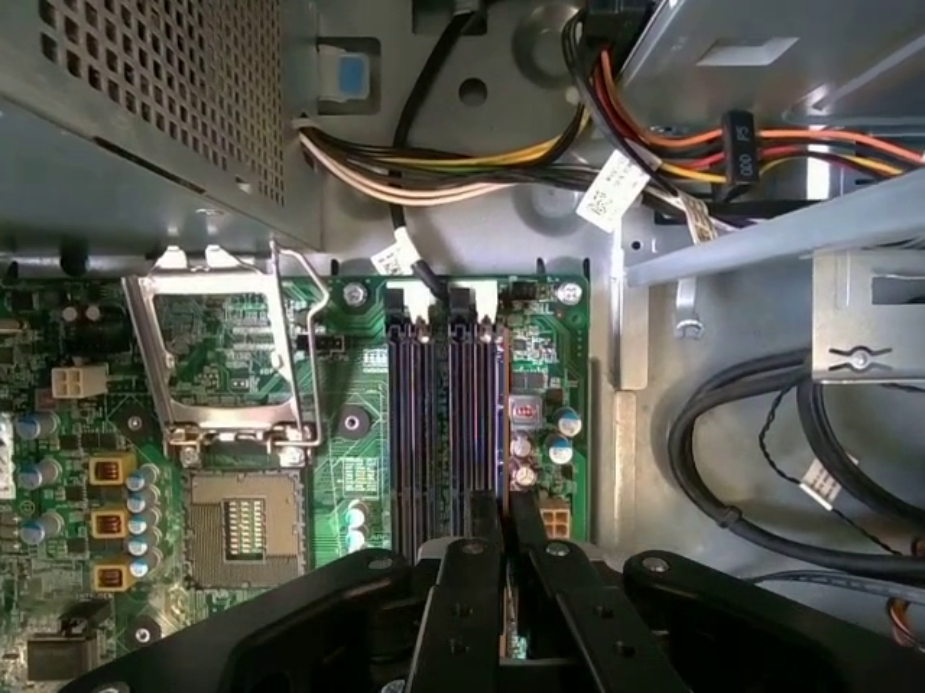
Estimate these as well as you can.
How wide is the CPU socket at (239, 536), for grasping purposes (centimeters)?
3.9 centimeters

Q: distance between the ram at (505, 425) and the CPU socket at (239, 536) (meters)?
0.099 meters

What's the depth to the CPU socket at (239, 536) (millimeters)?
195 millimeters

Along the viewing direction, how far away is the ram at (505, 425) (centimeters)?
18.8 centimeters

